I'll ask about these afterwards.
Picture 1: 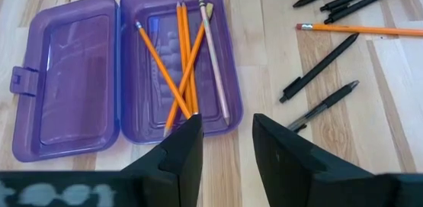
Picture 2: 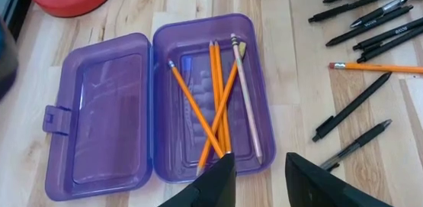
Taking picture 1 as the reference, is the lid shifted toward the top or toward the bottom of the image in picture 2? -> Toward the bottom
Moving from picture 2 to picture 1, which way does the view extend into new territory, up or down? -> Down
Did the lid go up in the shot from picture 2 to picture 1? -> Yes
